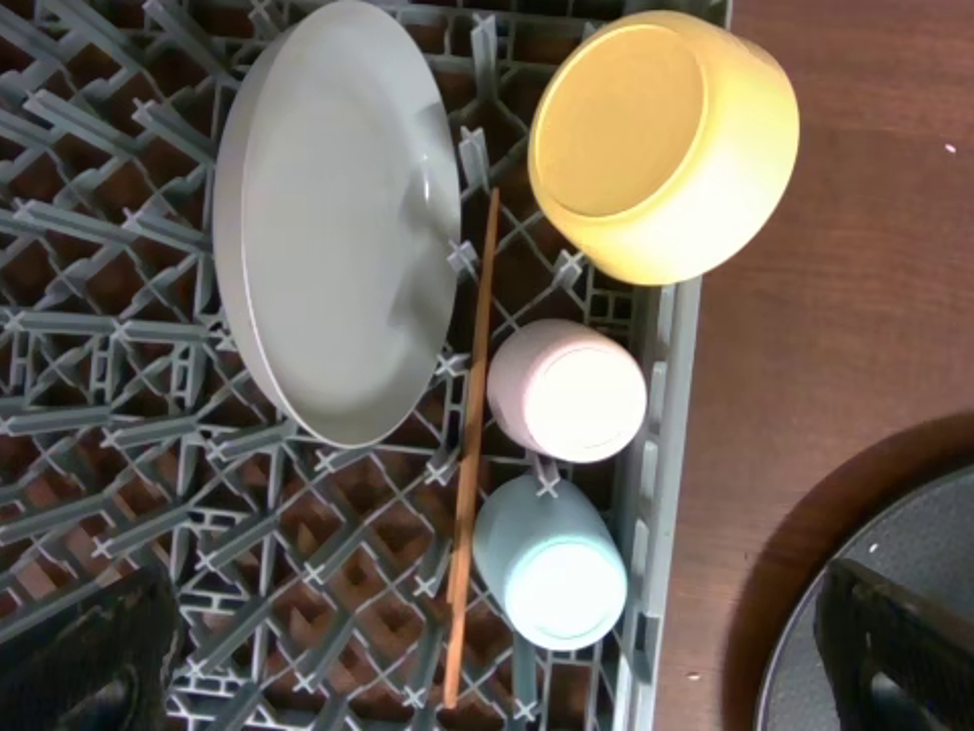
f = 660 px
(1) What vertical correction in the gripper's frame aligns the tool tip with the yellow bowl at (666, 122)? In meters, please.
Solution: 0.045 up
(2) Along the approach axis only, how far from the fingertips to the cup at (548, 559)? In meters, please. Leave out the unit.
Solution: 0.156
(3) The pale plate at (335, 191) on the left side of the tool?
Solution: Yep.
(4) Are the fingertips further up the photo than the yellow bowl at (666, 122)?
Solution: Nope.
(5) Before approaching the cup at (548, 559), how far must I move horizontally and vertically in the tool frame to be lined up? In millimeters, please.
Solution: 21 right, 135 down
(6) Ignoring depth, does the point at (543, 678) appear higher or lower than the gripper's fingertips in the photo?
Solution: Lower.
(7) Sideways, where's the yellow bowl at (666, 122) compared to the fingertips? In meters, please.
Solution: 0.064 right
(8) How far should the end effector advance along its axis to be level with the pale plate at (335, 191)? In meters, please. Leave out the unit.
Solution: 0.225
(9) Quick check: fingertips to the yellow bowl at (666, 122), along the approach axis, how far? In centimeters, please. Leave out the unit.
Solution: 20.2
